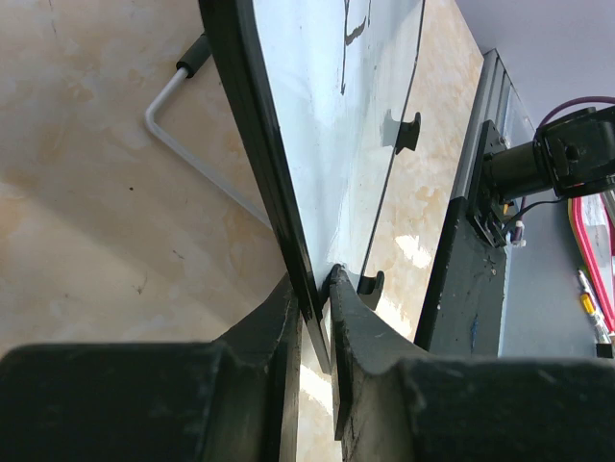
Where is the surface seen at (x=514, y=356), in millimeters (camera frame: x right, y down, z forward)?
(234, 145, 431)

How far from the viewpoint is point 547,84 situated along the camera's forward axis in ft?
2.180

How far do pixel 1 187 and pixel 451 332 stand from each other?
0.332 m

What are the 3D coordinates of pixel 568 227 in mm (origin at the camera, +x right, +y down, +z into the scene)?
(511, -8, 741)

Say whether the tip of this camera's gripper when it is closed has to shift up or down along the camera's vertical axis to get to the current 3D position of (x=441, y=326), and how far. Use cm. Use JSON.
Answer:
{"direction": "down", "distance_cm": 6.5}

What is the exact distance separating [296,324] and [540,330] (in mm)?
527

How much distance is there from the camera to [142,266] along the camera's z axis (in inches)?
6.50

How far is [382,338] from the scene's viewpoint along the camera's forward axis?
8.4 cm

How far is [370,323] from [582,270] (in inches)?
32.32

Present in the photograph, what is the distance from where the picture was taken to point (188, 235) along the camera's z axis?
0.602 feet

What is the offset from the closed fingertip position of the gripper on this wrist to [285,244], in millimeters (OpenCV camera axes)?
(-7, -16, -61)

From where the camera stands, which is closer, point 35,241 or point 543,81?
point 35,241

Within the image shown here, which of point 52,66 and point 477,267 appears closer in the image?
point 52,66

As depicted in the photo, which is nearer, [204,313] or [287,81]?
[287,81]

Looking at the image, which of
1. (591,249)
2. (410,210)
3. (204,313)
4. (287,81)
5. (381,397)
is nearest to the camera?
(381,397)

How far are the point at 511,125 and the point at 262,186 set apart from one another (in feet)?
2.186

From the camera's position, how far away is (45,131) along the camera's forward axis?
14.9 cm

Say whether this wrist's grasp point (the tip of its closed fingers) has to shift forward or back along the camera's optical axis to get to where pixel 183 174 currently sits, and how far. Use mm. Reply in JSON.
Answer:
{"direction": "forward", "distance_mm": 39}

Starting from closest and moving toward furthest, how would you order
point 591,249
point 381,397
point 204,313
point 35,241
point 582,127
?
1. point 381,397
2. point 35,241
3. point 204,313
4. point 582,127
5. point 591,249

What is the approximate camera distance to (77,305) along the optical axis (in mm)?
145

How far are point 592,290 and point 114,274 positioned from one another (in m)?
0.858

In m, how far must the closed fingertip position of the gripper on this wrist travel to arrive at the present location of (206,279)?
0.064

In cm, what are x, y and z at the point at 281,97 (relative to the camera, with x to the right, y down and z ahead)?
(-0.5, -2.3, 6.4)

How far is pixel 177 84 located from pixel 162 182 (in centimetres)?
5.5

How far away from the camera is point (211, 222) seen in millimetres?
194

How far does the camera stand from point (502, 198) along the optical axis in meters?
0.465

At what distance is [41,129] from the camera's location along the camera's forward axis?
14.9 centimetres
